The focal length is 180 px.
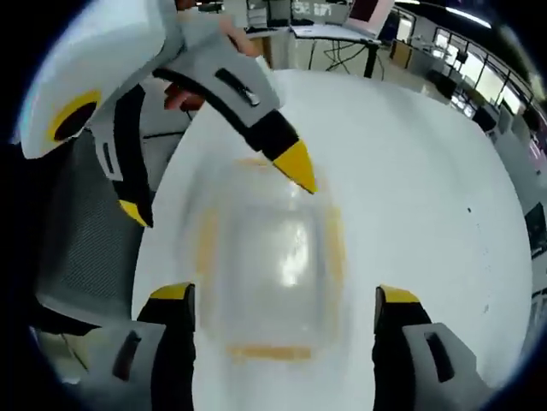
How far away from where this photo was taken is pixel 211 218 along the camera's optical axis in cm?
22.9

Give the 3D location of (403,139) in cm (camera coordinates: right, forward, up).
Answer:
(25.7, 29.4, 14.5)

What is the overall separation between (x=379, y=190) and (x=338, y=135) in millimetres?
124

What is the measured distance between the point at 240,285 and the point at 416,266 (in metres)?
0.228

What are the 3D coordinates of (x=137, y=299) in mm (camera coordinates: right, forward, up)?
(-207, 176, -131)

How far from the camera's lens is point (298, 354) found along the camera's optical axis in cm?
15.0

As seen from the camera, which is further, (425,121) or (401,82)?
(401,82)

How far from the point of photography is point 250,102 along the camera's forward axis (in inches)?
3.08

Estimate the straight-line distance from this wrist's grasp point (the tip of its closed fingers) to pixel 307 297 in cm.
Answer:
7.0

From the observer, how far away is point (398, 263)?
0.621 feet

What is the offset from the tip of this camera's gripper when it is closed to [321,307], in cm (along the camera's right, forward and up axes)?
(3.4, 4.7, -5.3)

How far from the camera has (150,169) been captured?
273 mm

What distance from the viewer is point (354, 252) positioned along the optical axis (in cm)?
20.1

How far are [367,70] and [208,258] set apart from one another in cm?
87.6

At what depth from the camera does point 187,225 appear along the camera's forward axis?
0.226m

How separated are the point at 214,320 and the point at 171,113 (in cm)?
39.3

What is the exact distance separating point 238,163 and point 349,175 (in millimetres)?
172

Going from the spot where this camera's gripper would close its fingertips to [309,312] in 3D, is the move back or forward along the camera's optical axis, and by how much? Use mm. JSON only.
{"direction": "forward", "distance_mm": 45}

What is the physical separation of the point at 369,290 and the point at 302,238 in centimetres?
10.5

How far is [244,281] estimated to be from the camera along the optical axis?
191 mm

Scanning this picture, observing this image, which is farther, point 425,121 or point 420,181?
point 425,121

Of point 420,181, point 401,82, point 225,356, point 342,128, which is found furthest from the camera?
point 401,82

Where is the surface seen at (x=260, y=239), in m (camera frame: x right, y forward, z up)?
(-0.024, 0.214, -0.037)

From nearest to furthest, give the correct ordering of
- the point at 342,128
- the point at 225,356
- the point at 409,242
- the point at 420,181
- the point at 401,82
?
the point at 225,356, the point at 409,242, the point at 420,181, the point at 342,128, the point at 401,82

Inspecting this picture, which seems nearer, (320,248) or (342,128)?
(320,248)

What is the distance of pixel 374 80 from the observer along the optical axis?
0.445 m

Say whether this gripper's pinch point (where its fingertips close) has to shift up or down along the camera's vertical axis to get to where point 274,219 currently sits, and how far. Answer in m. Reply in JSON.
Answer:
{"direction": "up", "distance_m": 0.042}
